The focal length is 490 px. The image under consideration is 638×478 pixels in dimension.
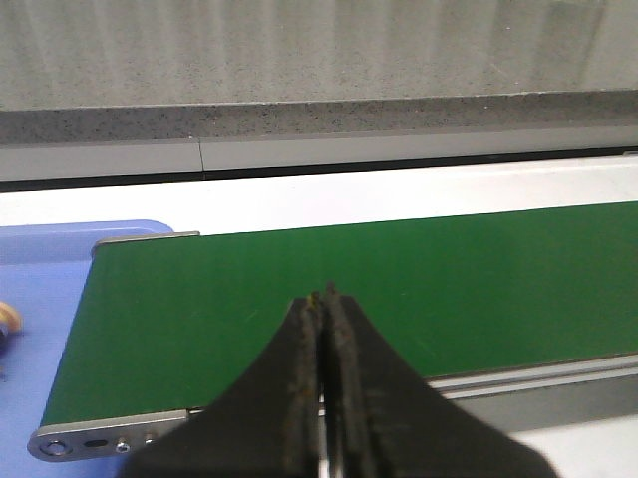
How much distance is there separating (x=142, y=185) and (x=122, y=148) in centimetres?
4.6

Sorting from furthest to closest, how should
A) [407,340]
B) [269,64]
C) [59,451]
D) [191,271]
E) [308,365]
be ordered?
1. [269,64]
2. [191,271]
3. [407,340]
4. [59,451]
5. [308,365]

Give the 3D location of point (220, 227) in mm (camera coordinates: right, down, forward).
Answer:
(-99, 11, 491)

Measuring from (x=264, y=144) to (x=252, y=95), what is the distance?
0.056 metres

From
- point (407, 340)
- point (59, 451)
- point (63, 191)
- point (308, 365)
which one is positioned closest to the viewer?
point (308, 365)

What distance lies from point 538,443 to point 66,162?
1.633 ft

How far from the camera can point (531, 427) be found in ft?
1.080

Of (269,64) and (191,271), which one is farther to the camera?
(269,64)

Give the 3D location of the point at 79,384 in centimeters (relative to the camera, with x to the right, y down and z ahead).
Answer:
(-13.3, 9.3, 27.2)

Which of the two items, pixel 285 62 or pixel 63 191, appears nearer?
pixel 63 191

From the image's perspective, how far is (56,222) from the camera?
0.439 meters

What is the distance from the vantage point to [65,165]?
520 millimetres

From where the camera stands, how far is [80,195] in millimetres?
522

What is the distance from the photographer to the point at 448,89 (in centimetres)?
55.9

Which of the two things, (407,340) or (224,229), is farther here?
(224,229)

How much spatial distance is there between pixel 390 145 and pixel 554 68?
234 mm

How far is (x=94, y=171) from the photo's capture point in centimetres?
53.1

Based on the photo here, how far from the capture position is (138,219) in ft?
1.490

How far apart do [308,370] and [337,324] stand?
0.020 metres

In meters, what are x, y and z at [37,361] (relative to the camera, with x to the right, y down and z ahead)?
(-0.203, 0.105, 0.355)

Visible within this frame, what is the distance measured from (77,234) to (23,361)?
120mm

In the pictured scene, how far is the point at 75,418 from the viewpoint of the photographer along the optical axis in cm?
25.5

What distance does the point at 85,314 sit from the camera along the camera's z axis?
0.312 meters
